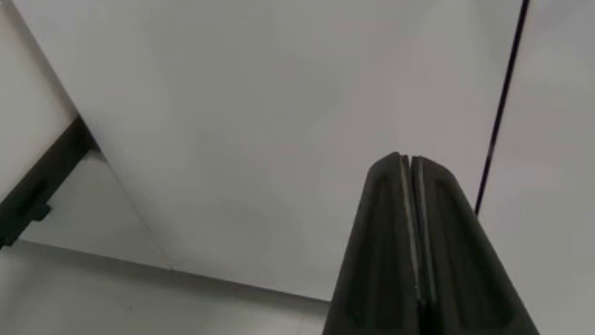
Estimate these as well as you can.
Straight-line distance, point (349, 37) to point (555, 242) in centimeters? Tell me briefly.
About 31.3 cm.

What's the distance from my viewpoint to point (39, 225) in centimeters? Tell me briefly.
Point (39, 225) sits about 76.3 cm away.

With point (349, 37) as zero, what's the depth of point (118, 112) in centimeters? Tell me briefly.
Point (118, 112) sits 13.8 cm further back.

